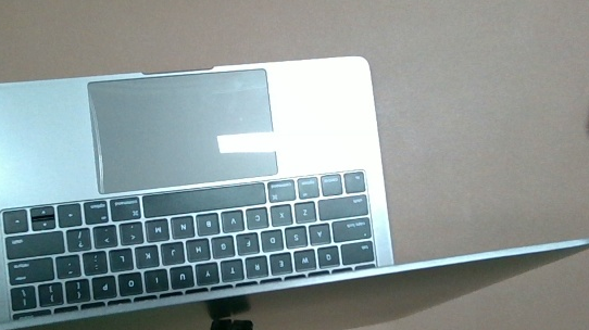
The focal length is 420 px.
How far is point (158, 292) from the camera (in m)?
0.310
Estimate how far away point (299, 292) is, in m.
0.145
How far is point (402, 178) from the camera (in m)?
0.344
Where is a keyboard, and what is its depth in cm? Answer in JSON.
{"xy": [123, 250], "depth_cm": 30.9}
